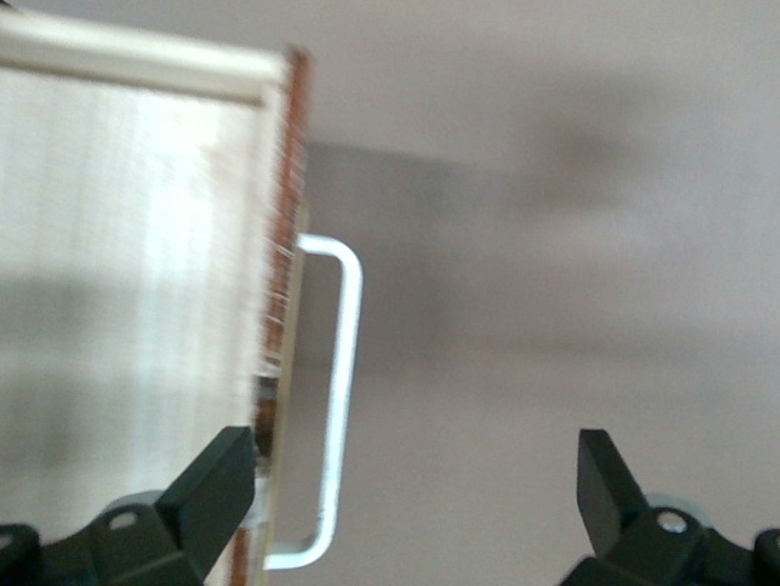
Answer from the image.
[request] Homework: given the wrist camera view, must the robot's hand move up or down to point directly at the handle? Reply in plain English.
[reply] Down, in the image.
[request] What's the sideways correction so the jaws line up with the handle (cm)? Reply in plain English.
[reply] Looks like 6.9 cm to the left.
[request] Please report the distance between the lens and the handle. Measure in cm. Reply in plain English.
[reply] Approximately 26.9 cm.
